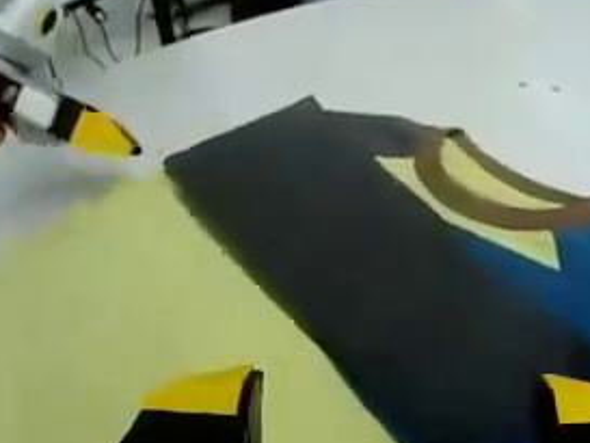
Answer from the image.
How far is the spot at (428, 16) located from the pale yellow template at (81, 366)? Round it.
around 24 inches
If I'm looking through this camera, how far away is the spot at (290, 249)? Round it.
around 10 inches
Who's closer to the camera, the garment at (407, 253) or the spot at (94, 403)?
the spot at (94, 403)
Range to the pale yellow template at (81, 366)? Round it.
around 9 inches
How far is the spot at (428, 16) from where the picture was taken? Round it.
around 24 inches
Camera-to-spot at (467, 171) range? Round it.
around 11 inches
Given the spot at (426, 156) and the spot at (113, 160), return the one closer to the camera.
the spot at (426, 156)
